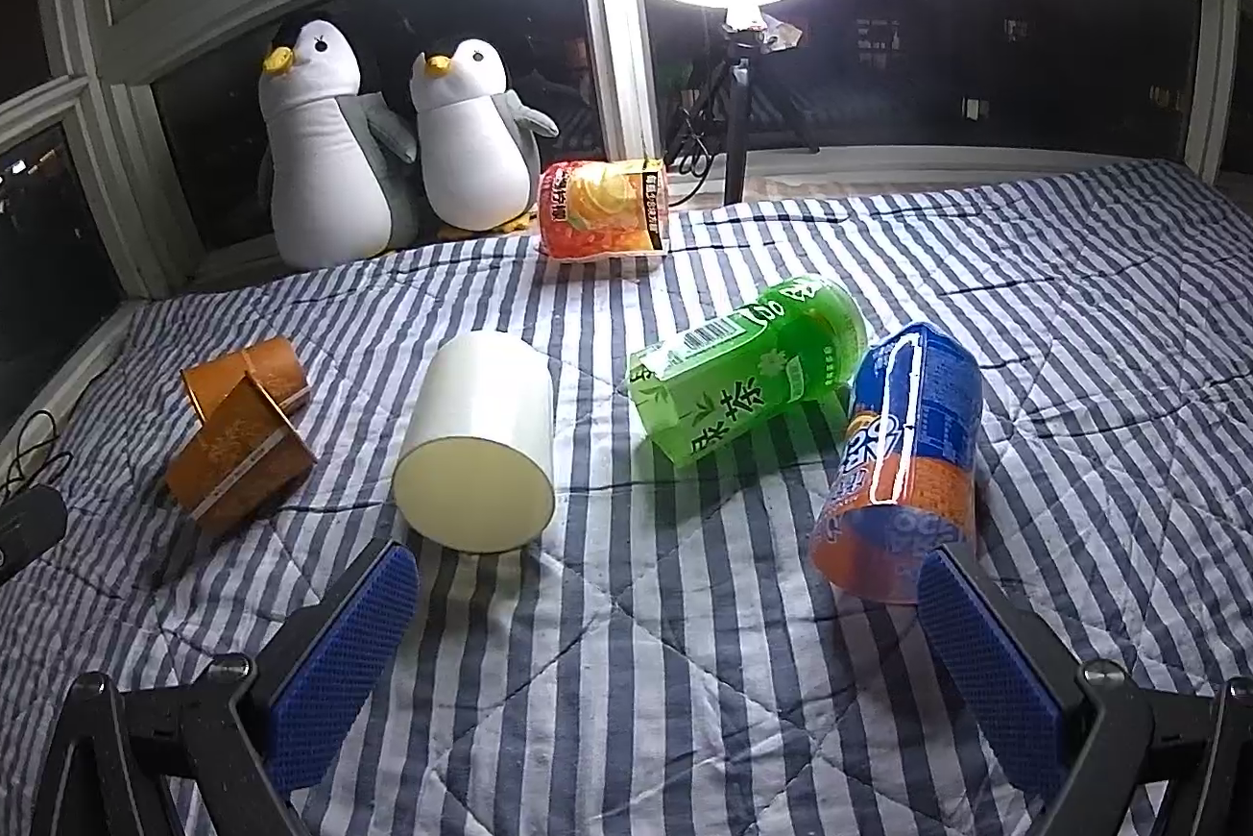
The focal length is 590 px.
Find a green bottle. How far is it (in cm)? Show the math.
Pixel: (748, 379)
Edges: (640, 418), (858, 310)
Size in the image = √((858 - 640)² + (418 - 310)²) = 243 px
Physical size ≈ 12.8 cm
Depth = focal length × physical size / size in the image = 590 × 12.8 / 243 = 31.1 cm
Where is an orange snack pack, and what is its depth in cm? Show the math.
Pixel: (605, 211)
Edges: (537, 213), (668, 210)
Size in the image = √((668 - 537)² + (213 - 210)²) = 131 px
Physical size ≈ 10.3 cm
Depth = focal length × physical size / size in the image = 590 × 10.3 / 131 = 46.4 cm
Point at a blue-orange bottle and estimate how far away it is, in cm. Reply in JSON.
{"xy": [906, 464], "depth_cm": 20.7}
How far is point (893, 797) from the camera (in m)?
0.158
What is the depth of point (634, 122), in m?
0.605
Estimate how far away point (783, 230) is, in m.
0.505
